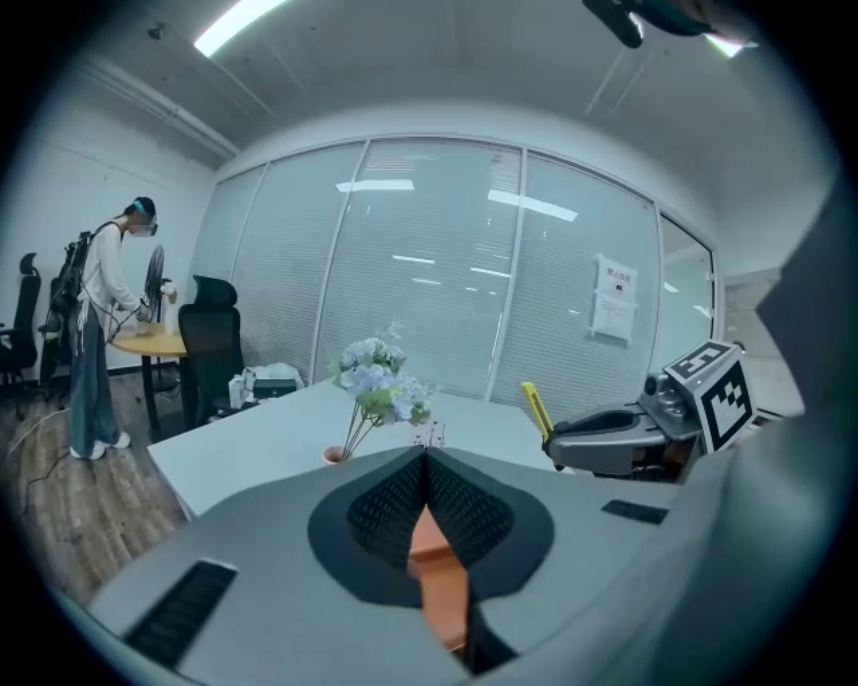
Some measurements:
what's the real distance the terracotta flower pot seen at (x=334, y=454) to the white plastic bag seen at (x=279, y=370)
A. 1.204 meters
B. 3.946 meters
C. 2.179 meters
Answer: A. 1.204 meters
